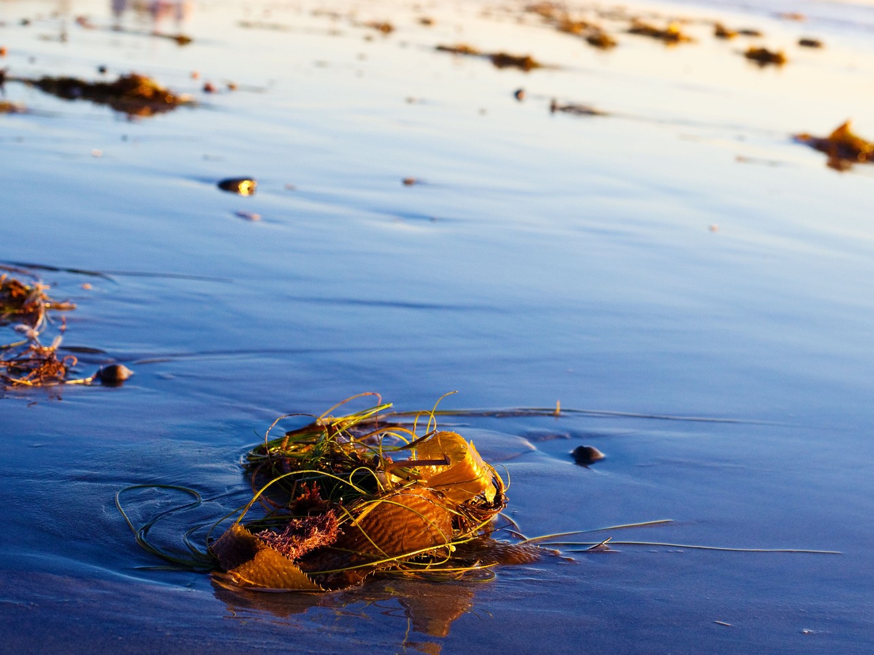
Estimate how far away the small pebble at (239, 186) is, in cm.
578.5
